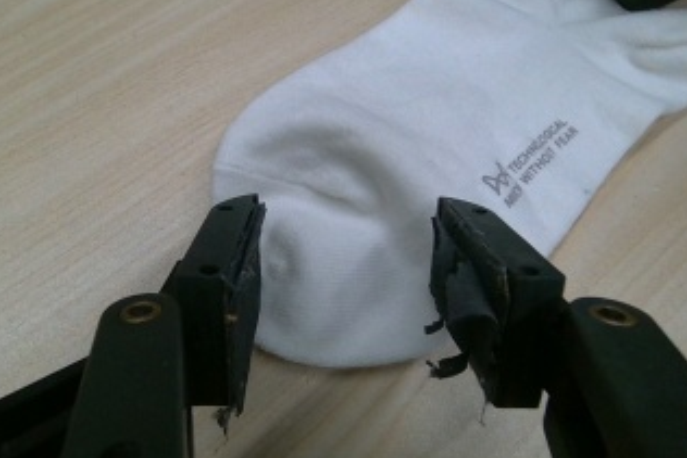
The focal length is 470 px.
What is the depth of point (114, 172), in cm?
12.2
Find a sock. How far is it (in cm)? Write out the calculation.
Position in the image: (485, 103)
Opposite edges: (366, 32), (550, 250)
Span in the image = sqrt((550 - 366)**2 + (250 - 32)**2) = 285 px
Physical span ~ 8.1 cm
Depth = focal length * physical span / span in the image = 470 * 8.1 / 285 = 13.4 cm
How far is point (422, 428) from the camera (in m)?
0.102
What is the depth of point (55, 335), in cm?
10.3
